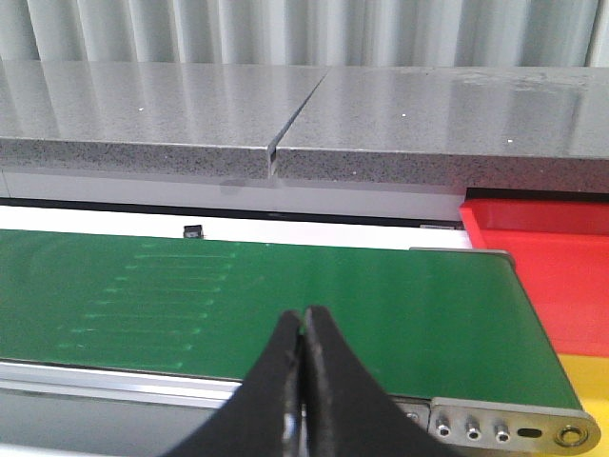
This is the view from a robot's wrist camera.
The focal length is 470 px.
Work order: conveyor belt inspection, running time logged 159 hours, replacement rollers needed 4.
Q1. How far from the camera would you say the green conveyor belt at pixel (286,296) is?
A1. approximately 0.321 m

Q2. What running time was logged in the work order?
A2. 159 hours

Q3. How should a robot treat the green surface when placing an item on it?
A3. Lower the item gently onto the flat green area and keep the gripper tip from scraping it or hitting the metal frame.

Q4. What's the distance from my viewpoint to pixel (324,383)?
A4. approximately 0.081 m

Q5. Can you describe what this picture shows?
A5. A green conveyor-like surface in a metal frame sits in front of grey speckled slabs, with red and yellow surfaces at the right and a dark pointed gripper in the foreground.

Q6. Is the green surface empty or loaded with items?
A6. The green surface is empty, with nothing resting on it.

Q7. Check whether the distance from the camera to the yellow tray at pixel (585,382) exceeds 0.5 m. Write 1 for yes and 0 for no.
A7. 0

